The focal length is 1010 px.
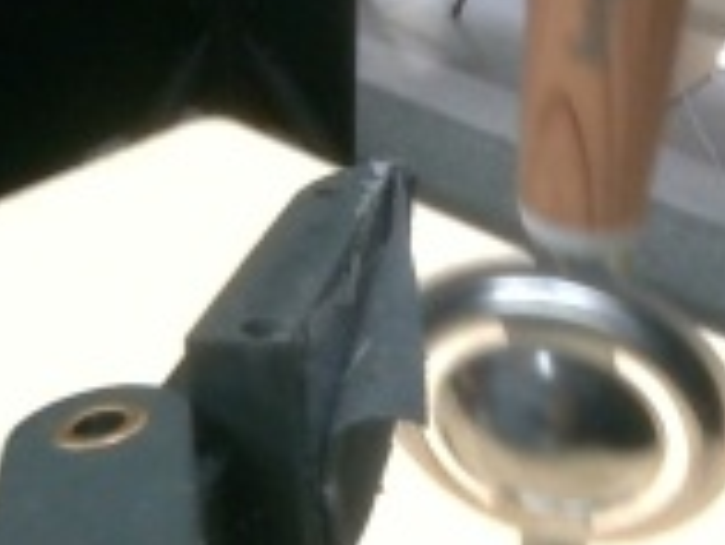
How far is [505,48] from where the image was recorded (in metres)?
2.225

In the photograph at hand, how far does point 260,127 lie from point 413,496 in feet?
4.094

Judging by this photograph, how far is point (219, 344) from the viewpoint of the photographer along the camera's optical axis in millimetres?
73

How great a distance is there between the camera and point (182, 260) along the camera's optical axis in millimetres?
607

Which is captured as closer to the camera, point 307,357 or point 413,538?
point 307,357

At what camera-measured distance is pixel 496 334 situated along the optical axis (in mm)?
259

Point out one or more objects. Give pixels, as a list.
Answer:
- ring [584, 413]

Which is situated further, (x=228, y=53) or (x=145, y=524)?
(x=228, y=53)

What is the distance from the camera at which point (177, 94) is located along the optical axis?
5.137 ft

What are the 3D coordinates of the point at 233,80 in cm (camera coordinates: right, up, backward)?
(-19.2, 29.8, -160.3)

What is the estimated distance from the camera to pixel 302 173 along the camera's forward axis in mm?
677

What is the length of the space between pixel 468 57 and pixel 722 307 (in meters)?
0.920

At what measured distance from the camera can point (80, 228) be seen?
0.634 m

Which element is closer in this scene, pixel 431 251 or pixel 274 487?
pixel 274 487

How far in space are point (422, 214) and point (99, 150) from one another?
98.7 cm

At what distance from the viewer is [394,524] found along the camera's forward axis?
455mm

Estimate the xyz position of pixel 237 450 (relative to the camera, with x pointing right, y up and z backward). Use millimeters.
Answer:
(-8, -12, -75)
